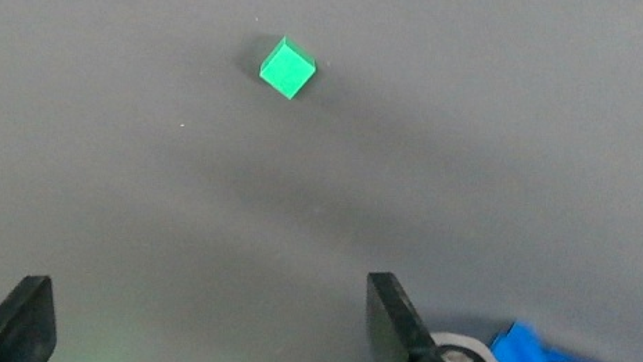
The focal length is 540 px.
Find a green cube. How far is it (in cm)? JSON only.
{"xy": [288, 65], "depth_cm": 46.7}
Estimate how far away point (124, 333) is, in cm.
60.9
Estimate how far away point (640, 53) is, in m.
0.468
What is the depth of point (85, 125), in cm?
53.1
